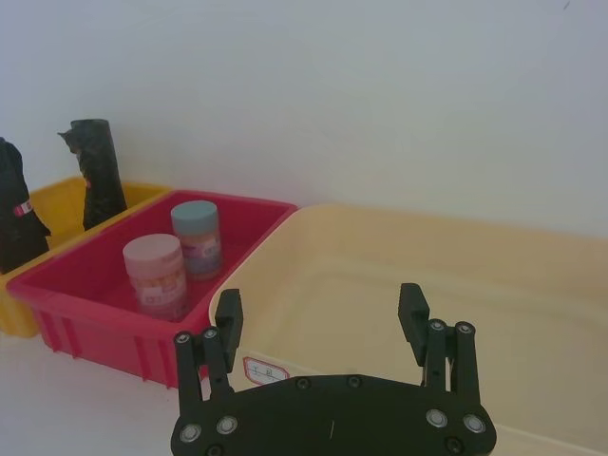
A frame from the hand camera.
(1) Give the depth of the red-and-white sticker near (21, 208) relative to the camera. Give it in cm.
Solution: Maybe 35.3 cm.
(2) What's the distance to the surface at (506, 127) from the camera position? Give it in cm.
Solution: Depth: 35.3 cm.
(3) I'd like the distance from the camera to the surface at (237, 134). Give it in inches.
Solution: That's 17.8 in.
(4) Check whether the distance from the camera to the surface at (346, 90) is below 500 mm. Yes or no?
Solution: yes
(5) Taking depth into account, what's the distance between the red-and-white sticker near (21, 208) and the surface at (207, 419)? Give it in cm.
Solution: It comes to 35.4 cm.
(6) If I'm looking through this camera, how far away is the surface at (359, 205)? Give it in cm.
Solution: About 42.8 cm.
